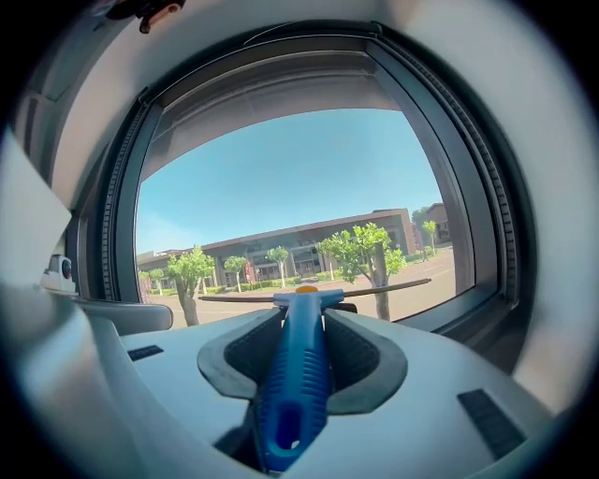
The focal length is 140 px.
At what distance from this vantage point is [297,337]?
0.263 feet

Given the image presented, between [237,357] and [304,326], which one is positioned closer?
[237,357]

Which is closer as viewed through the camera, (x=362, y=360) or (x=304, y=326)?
(x=362, y=360)

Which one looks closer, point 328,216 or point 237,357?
point 237,357

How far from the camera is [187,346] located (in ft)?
0.134

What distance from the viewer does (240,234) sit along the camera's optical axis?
0.625 m

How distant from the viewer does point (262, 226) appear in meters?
0.618

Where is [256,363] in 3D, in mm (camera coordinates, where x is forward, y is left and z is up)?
(63, 26, -69)

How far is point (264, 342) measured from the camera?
7.3cm

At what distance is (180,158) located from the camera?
0.755m

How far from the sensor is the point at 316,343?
0.078 meters

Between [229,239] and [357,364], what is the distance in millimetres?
687

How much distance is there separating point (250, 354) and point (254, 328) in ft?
0.044

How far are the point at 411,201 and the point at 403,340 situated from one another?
757mm

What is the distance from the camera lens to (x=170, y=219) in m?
0.692

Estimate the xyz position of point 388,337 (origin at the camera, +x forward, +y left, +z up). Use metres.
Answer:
(0.054, -0.041, -0.046)
